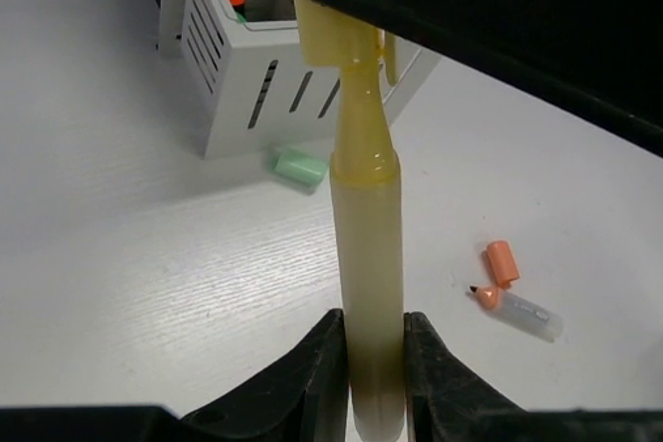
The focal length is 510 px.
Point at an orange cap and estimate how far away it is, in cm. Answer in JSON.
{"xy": [500, 256], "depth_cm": 48.2}
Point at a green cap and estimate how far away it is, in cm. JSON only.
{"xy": [298, 166], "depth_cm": 42.0}
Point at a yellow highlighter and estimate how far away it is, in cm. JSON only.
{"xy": [339, 41], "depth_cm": 8.6}
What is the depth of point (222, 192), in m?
0.40
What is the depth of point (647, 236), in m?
0.62
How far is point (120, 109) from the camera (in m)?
0.39
